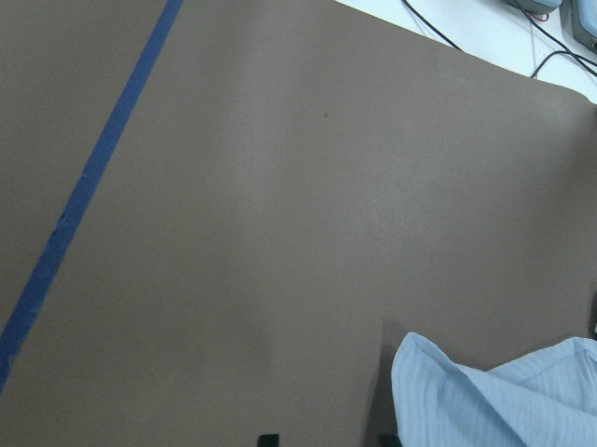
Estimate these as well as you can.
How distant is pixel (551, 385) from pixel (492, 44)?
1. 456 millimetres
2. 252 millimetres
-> 1.
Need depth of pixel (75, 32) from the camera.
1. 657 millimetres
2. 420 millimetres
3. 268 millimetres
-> 3.
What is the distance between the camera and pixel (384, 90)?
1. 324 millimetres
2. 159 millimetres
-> 1.
